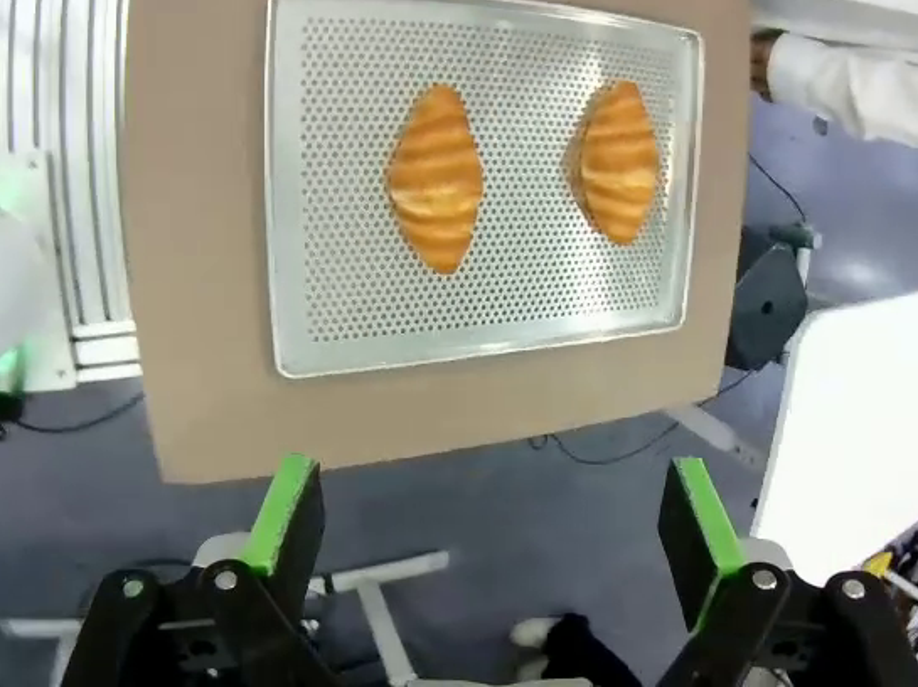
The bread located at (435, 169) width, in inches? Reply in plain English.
I'd estimate 2.8 inches.
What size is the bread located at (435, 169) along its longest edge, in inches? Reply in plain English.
Somewhere around 5.2 inches.
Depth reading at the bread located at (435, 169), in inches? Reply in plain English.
Roughly 17.5 inches.
